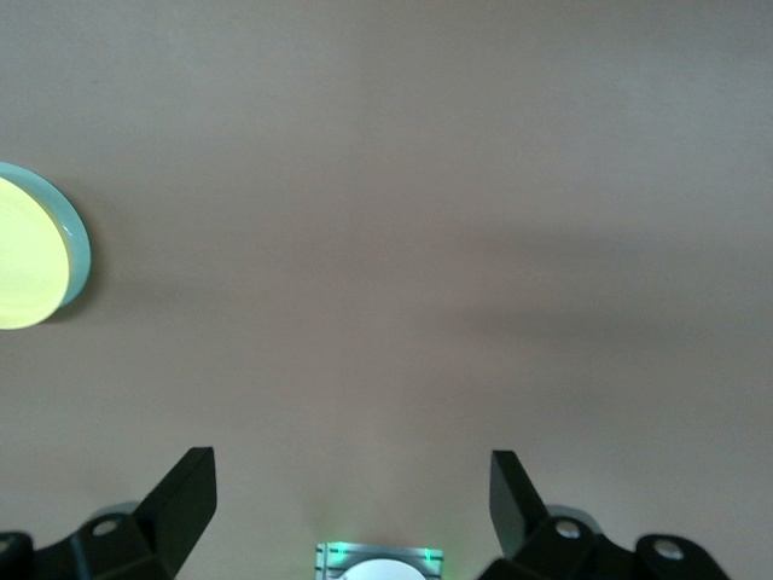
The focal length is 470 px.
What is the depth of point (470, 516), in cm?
68.6
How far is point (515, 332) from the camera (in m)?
0.592
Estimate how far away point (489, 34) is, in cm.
48.4
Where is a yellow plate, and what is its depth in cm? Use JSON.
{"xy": [22, 260], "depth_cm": 53.1}
